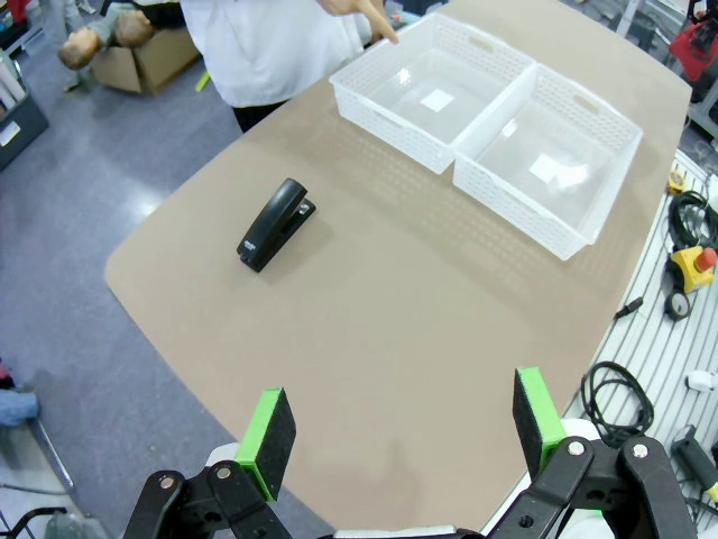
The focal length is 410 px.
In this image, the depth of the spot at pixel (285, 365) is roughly 18.1 inches.
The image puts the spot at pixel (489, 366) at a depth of 18.0 inches.
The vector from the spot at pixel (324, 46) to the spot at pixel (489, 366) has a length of 25.6 inches.
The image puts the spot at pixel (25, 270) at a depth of 60.7 inches.
